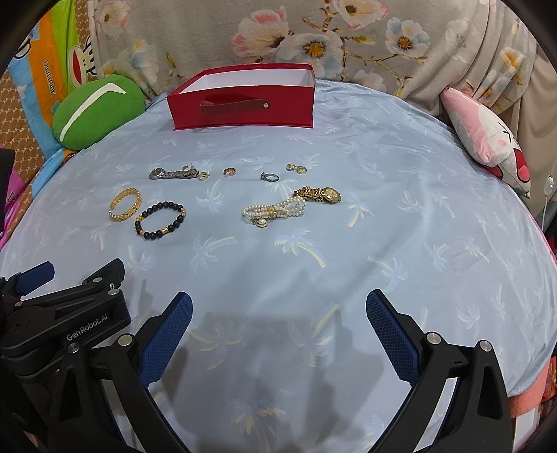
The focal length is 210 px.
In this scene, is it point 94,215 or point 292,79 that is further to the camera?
point 292,79

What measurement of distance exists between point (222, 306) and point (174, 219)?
0.417ft

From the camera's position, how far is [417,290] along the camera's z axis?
18.0 cm

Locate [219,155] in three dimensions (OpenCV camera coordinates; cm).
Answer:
(-9.9, -13.0, 32.9)

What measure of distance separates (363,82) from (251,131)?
51.0cm

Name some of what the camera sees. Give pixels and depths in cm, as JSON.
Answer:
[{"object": "gold watch", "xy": [319, 193], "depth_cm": 25.6}]

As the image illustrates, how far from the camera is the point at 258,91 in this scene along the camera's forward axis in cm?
35.5

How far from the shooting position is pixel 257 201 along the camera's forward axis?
0.835 ft

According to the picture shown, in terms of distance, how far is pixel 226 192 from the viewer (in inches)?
10.29

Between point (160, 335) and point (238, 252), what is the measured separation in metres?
0.137

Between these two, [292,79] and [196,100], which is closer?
[196,100]

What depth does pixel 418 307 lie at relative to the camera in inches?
6.61

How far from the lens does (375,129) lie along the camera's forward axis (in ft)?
1.428

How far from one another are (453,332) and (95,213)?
0.488 m

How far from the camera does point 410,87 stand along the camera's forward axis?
1.715 feet

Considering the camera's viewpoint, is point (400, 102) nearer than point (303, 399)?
No

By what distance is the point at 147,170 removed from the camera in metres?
0.308

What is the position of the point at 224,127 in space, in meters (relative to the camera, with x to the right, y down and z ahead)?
(-0.119, -0.231, 0.413)
